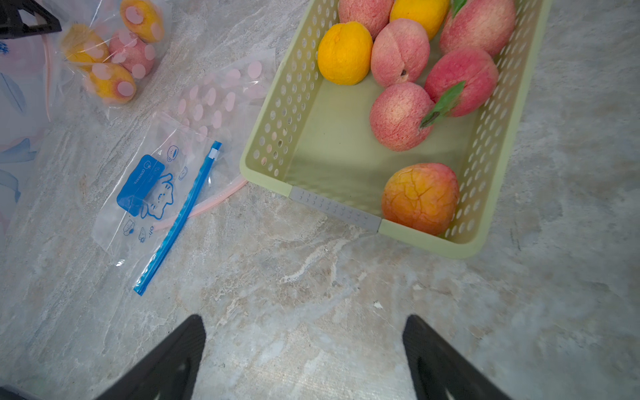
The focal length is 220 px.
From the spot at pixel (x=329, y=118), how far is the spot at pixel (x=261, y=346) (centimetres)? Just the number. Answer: 28.0
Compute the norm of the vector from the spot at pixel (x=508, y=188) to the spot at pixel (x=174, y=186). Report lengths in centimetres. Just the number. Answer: 43.7
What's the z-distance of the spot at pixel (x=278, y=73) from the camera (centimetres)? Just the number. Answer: 24.4
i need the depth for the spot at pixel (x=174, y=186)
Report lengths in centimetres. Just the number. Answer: 35.9
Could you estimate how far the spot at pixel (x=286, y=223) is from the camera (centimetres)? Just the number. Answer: 29.1
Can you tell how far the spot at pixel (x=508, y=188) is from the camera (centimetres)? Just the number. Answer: 23.1
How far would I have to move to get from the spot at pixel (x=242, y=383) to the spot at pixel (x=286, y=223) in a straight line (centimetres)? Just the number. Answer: 17.9
